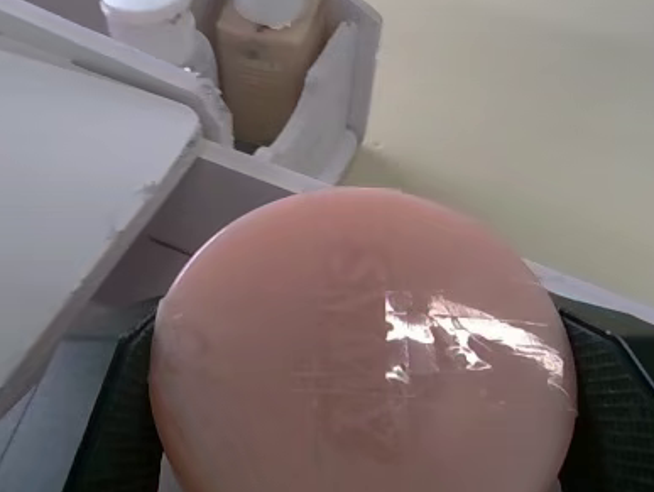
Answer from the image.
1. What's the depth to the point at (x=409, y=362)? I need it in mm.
85 mm.
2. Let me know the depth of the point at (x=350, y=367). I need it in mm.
84 mm.
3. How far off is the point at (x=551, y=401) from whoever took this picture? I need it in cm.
8.4 cm.
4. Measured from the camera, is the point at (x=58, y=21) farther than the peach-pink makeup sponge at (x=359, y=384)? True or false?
True.
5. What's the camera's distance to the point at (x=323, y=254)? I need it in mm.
92 mm.
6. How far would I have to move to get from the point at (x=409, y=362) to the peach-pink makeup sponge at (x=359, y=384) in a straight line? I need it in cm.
0.7 cm.
